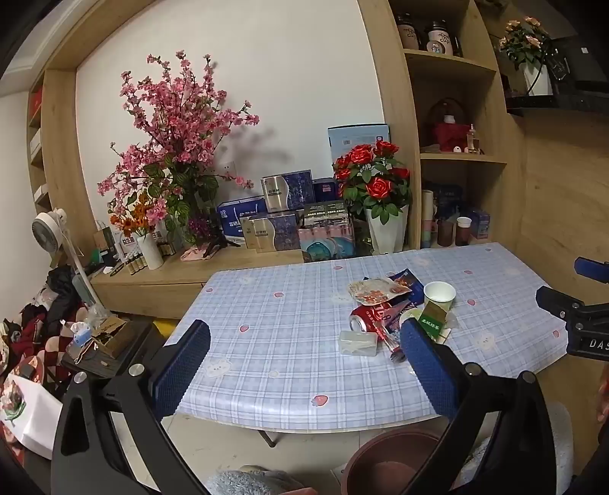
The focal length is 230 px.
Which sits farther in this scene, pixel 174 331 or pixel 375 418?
pixel 174 331

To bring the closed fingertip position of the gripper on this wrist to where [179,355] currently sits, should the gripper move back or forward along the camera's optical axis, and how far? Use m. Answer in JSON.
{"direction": "back", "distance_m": 0.052}

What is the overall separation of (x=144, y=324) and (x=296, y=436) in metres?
0.892

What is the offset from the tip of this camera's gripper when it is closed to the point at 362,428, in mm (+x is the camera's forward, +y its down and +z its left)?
(189, 275, -105)

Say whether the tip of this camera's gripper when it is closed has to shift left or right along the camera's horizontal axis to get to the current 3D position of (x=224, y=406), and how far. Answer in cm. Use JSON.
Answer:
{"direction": "left", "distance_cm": 15.7}

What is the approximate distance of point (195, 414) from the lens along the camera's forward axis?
1.241 ft

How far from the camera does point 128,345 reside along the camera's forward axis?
805mm

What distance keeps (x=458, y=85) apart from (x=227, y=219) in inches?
53.96

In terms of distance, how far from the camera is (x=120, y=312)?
1.181m

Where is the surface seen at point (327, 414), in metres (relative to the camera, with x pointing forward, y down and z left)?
(0.345, 0.287, -0.044)

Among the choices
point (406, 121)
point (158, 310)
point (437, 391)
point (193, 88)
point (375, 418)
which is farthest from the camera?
point (158, 310)

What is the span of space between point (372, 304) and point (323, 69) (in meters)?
1.042

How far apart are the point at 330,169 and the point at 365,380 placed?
94.0cm

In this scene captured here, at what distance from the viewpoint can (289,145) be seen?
1046mm

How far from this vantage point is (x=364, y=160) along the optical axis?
0.679 meters

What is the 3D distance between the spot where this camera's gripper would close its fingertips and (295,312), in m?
0.507

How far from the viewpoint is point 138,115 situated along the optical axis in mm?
655

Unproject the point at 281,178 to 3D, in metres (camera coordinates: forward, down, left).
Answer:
(0.948, -0.313, 0.092)

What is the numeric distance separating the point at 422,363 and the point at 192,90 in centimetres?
132.7

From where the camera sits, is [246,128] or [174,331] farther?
[246,128]

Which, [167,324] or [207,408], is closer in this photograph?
[207,408]

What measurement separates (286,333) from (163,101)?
40.61 inches

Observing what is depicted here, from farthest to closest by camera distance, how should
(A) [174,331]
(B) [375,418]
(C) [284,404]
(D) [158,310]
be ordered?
(D) [158,310]
(A) [174,331]
(C) [284,404]
(B) [375,418]

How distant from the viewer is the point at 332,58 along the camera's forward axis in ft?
2.687

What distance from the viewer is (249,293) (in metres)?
0.732

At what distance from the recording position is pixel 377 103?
902 millimetres

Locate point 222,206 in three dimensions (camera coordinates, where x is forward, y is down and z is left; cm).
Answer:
(112.6, -23.5, 41.0)
